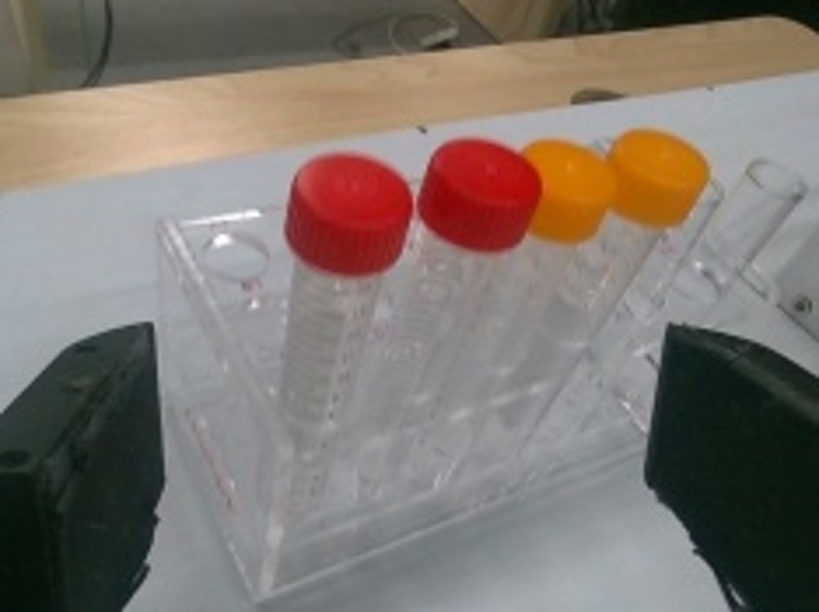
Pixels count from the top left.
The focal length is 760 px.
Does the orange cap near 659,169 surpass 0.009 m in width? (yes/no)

yes

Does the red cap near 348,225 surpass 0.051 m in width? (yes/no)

no

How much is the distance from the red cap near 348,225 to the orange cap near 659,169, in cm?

6.7 cm

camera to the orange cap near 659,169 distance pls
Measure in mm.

153 mm

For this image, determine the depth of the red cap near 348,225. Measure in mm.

138 mm

